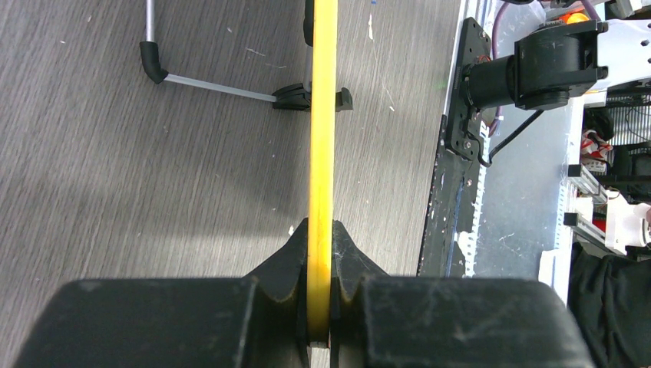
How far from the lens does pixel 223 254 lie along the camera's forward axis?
252mm

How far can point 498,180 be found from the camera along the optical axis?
54.1 cm

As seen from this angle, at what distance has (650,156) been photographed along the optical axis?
242.7cm

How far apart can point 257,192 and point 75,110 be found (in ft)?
0.43

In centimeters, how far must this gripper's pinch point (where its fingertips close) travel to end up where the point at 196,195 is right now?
12.8

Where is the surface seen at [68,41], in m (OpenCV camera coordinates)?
(-0.150, -0.085, 0.192)

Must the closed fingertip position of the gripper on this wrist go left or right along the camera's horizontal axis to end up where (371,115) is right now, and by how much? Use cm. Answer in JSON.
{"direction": "right", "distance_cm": 5.2}

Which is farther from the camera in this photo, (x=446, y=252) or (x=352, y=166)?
(x=446, y=252)

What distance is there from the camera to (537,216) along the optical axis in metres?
0.65

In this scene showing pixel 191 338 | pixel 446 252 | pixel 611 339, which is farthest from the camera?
pixel 611 339

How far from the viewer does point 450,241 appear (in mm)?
449

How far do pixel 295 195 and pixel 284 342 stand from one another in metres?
0.24

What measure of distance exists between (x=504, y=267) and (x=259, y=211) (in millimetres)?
472

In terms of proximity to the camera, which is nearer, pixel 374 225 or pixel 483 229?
pixel 374 225

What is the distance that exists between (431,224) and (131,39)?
1.200ft

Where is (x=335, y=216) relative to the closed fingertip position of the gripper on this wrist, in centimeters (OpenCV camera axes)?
(1.3, 1.2, 17.4)

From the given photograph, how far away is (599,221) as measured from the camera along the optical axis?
93.2 cm

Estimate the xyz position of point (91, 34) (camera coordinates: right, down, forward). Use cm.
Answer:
(-14.2, -9.3, 19.9)

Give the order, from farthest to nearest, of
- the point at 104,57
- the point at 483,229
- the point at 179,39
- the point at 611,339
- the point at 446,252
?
the point at 611,339 → the point at 483,229 → the point at 446,252 → the point at 179,39 → the point at 104,57

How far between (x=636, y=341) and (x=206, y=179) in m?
1.19

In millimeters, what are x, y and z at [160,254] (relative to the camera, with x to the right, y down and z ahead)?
(-112, 46, 224)

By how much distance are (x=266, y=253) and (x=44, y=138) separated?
0.17 metres

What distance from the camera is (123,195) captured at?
0.21 metres

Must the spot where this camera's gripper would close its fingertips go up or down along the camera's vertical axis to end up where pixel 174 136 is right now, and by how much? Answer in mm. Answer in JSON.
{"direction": "up", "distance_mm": 53}

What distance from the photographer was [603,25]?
33.6 cm

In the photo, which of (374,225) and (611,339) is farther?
(611,339)

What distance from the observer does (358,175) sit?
1.125 ft
